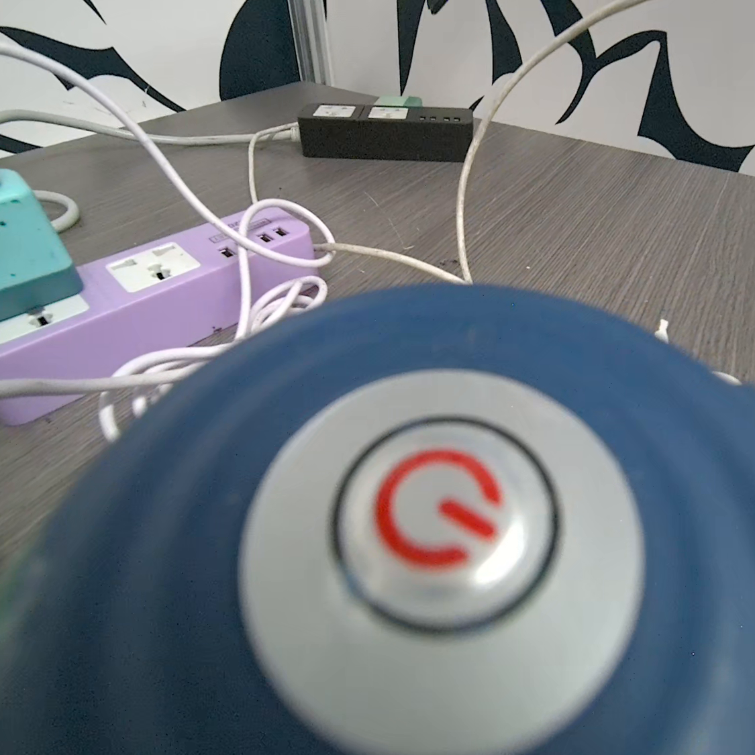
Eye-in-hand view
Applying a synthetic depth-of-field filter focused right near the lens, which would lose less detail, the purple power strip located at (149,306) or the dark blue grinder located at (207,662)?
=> The dark blue grinder
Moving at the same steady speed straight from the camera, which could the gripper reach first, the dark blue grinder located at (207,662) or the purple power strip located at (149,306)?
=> The dark blue grinder
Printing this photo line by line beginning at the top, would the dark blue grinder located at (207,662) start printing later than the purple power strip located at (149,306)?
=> Yes
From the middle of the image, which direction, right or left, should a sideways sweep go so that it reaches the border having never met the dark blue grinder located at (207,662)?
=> Right
